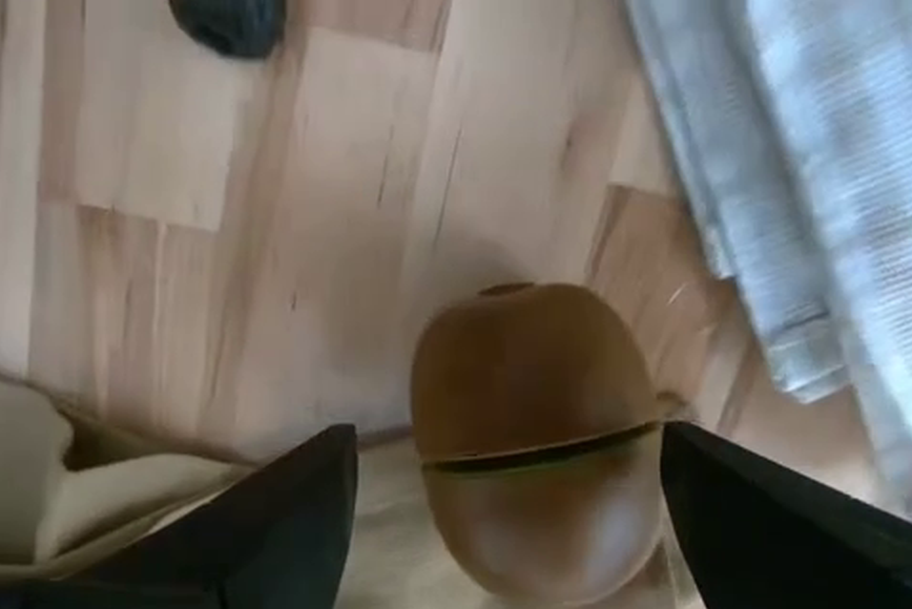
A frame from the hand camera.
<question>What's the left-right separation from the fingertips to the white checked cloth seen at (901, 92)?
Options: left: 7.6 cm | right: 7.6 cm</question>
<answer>right: 7.6 cm</answer>
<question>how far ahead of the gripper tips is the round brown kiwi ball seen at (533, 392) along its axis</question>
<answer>1.0 cm.</answer>
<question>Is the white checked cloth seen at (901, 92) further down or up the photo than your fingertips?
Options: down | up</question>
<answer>up</answer>
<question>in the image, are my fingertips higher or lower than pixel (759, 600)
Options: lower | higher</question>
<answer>higher</answer>
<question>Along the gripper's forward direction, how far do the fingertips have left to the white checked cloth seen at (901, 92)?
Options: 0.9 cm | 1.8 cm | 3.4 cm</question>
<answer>3.4 cm</answer>
